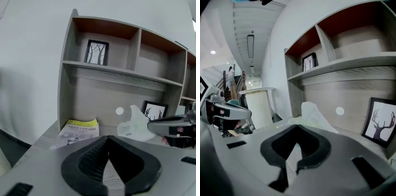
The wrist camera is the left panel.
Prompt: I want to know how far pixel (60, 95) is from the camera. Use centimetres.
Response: Close to 34.5 cm.

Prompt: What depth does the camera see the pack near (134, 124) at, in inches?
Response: Looks like 8.1 in.

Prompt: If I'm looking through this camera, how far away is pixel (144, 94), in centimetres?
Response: It's 45.3 cm away.

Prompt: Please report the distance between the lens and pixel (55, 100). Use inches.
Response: Pixel (55, 100) sits about 18.9 in away.

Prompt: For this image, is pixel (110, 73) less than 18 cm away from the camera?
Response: no

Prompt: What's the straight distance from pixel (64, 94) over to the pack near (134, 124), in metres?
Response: My estimate is 0.328 m.

